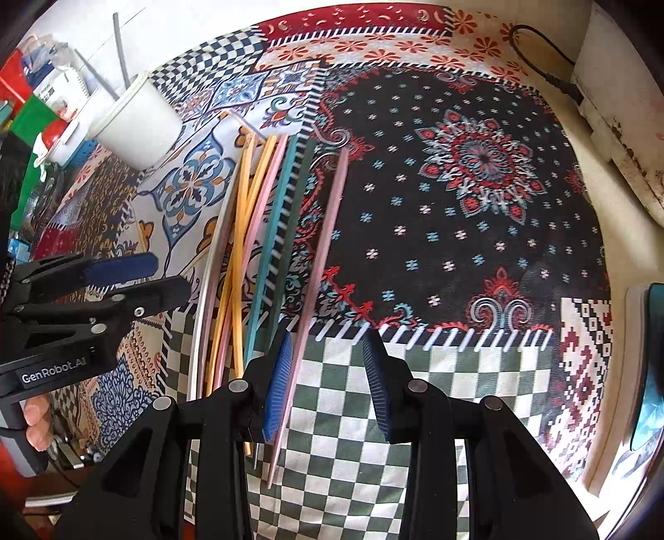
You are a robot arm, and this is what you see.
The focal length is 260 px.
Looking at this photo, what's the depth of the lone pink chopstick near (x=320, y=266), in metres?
0.149 metres

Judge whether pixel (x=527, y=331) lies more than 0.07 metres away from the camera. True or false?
True

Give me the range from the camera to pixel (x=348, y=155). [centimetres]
16.4 centimetres

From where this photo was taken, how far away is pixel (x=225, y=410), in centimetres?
6.4 centimetres

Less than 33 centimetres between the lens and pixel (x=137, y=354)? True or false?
True

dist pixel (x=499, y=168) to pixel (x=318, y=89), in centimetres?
17.5 centimetres

